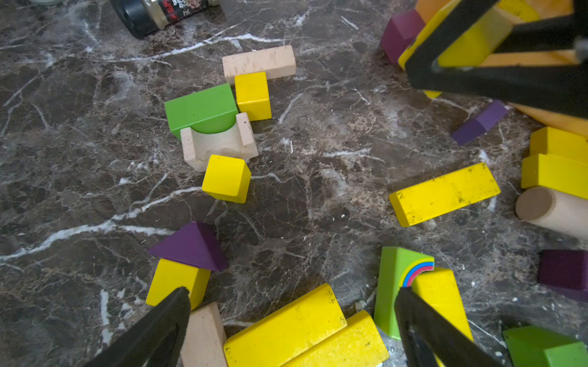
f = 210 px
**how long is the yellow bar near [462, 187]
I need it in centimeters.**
9.3 centimeters

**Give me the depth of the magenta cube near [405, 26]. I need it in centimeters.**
20.8 centimeters

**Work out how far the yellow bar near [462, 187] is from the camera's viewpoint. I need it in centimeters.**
18.3 centimeters

